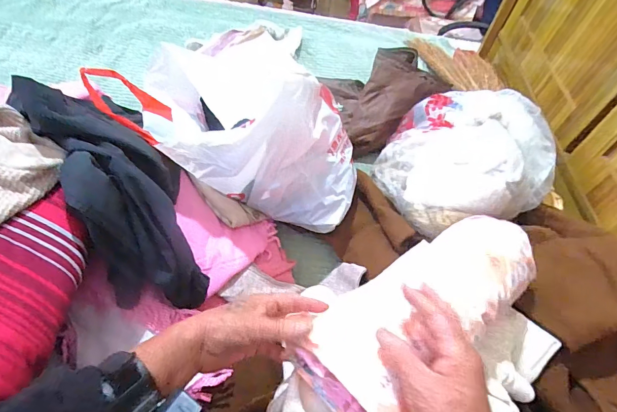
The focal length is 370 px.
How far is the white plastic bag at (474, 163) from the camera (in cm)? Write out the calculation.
Opposite edges: (372, 164), (556, 164)
True span ≈ 31.4 cm
Span in pixels = 556 - 372 = 184 px
Depth = focal length × true span / span in pixels = 370 × 31.4 / 184 = 63.1 cm
